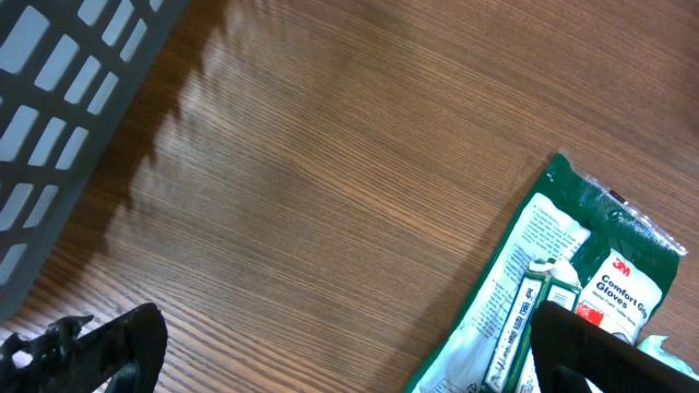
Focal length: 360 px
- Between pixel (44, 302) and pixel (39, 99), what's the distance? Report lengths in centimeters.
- I get 15.2cm.
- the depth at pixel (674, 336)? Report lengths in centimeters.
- The camera is 29.0cm from pixel (674, 336).
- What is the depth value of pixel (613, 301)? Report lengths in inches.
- Depth: 10.4in.
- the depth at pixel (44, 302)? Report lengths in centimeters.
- 24.3cm from the camera.
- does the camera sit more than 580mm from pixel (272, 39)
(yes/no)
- No
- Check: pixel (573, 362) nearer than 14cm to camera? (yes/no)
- Yes
